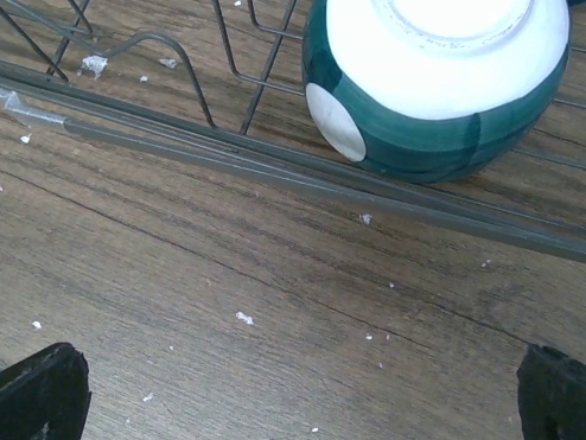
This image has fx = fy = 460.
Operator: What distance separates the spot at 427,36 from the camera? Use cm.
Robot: About 16.0 centimeters.
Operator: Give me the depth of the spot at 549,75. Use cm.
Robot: Looks like 16.8 centimeters.
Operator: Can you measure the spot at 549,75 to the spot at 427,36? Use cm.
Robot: It comes to 5.0 centimeters.
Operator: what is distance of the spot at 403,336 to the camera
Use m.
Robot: Roughly 0.224 meters from the viewpoint.
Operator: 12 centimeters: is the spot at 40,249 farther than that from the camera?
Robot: Yes
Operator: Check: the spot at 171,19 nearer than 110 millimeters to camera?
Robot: No
